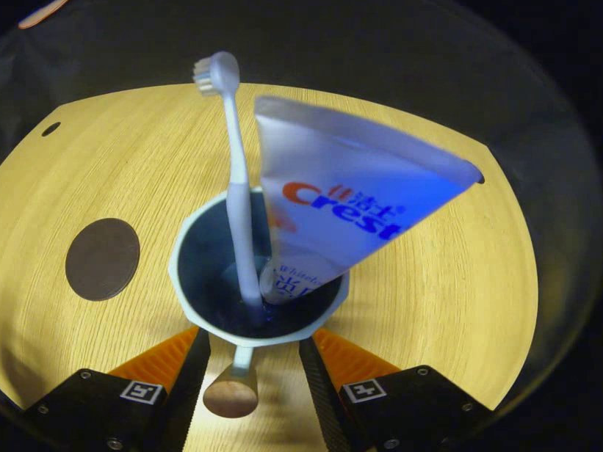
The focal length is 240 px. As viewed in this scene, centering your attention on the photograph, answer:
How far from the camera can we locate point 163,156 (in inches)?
8.75

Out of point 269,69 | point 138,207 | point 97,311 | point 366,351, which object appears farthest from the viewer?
point 269,69

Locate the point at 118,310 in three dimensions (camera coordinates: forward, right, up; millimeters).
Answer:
(139, -147, -82)

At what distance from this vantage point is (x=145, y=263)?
0.17 meters

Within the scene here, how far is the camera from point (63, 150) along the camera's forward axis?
0.684 feet

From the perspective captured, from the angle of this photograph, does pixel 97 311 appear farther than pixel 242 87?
No

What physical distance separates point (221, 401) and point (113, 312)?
147 millimetres

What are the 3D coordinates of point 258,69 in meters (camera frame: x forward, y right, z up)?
(0.301, -0.051, 0.291)

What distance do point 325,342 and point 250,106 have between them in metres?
0.33

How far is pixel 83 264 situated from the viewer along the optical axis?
0.483ft

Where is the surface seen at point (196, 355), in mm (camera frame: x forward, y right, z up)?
(97, -51, -78)

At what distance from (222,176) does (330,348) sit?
0.19 meters

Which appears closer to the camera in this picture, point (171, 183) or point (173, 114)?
point (171, 183)

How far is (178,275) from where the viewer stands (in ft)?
0.27

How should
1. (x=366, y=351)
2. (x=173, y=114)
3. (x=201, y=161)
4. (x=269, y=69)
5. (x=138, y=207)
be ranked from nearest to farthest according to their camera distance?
(x=366, y=351) → (x=138, y=207) → (x=201, y=161) → (x=173, y=114) → (x=269, y=69)

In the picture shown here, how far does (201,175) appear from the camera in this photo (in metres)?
0.22

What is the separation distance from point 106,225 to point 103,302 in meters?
0.09

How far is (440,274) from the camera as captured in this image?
8.34 inches

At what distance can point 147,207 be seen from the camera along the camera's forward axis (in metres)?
0.19

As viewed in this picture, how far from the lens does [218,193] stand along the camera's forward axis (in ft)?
0.68

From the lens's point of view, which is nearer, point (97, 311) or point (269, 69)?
point (97, 311)

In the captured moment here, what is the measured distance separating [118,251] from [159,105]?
275mm

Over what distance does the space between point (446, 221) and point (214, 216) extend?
10.25 inches
